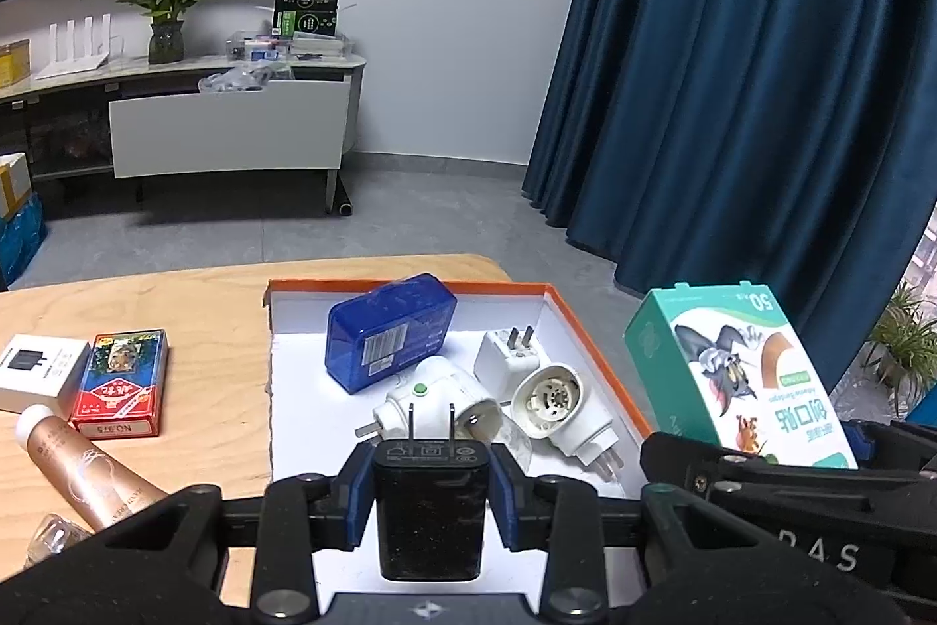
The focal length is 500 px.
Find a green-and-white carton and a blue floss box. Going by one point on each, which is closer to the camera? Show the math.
Green-and-white carton: at (725, 372), depth ≈ 15.0 cm
Blue floss box: at (390, 328), depth ≈ 31.6 cm
Comparison: 15.0 < 31.6
Closer: green-and-white carton
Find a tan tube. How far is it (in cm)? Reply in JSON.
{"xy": [107, 492], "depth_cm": 21.6}
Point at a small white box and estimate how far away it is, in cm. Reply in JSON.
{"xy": [36, 369], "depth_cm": 25.8}
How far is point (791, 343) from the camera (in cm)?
16.1
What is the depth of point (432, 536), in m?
0.14
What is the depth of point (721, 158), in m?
0.95
